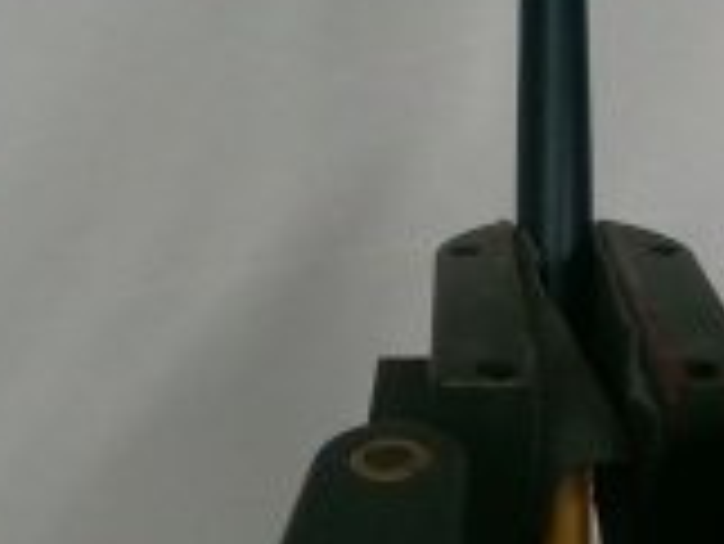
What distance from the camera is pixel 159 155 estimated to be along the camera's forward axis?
0.160m

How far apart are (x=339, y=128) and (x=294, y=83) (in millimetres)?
10

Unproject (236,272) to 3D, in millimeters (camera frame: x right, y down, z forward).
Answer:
(-20, 0, 159)

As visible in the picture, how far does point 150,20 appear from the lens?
6.29 inches

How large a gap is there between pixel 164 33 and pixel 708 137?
8.9cm

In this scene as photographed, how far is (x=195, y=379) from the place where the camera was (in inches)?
6.30

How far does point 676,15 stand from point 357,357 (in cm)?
7.6

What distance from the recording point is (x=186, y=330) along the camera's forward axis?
6.30 inches

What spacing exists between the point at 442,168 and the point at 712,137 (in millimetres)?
44

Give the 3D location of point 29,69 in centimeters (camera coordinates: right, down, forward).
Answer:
(-5.2, -3.2, 16.1)

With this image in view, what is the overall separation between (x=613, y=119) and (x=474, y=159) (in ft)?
0.078

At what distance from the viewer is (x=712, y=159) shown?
6.07 inches

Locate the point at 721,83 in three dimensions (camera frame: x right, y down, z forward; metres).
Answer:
(0.059, -0.031, 0.154)

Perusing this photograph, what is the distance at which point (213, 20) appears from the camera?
0.522 feet

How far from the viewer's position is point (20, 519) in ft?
0.532

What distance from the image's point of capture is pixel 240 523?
160 millimetres

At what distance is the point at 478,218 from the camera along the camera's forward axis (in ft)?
0.515
